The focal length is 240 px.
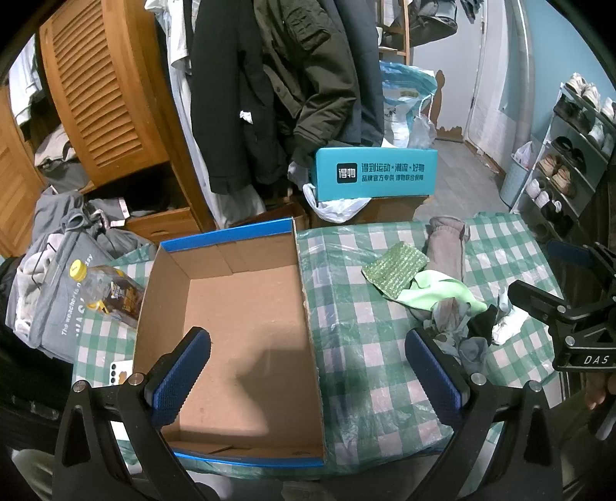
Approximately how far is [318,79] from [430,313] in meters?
0.519

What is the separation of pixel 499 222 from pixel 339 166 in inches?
16.94

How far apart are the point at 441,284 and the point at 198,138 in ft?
2.037

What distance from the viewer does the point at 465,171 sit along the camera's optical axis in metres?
1.225

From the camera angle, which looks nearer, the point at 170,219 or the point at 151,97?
the point at 151,97

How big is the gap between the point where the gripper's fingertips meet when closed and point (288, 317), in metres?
0.236

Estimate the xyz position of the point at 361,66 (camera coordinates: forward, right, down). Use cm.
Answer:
(39.2, 12.4, -43.8)

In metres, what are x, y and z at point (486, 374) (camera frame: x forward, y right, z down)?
(0.266, 0.293, 0.187)

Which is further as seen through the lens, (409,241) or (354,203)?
(354,203)

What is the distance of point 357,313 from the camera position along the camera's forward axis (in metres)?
0.352

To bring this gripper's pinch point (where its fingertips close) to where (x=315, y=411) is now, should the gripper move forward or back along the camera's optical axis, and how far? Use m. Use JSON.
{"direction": "forward", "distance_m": 0.141}

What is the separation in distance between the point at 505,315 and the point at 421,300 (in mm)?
196

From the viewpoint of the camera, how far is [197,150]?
0.573m

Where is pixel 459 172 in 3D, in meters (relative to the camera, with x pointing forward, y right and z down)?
(1.216, 0.988, -0.562)

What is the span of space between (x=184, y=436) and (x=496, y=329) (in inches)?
21.16

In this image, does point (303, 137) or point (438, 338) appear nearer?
point (438, 338)

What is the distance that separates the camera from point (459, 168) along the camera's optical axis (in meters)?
1.246

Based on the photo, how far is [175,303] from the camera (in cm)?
35.0

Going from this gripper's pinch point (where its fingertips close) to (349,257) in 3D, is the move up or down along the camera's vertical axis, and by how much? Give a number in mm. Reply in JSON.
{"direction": "up", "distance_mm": 39}

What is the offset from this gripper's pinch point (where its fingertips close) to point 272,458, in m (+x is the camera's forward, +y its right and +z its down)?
(0.051, -0.036, 0.174)

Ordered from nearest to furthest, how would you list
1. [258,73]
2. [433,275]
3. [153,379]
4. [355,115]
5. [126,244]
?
1. [153,379]
2. [433,275]
3. [258,73]
4. [355,115]
5. [126,244]

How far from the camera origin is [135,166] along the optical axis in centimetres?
57.7

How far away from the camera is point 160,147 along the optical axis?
0.551m

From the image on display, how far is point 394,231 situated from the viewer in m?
0.439

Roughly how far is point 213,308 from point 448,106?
6.304 ft

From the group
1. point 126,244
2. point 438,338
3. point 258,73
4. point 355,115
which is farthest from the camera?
point 126,244

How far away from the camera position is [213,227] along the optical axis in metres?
0.910
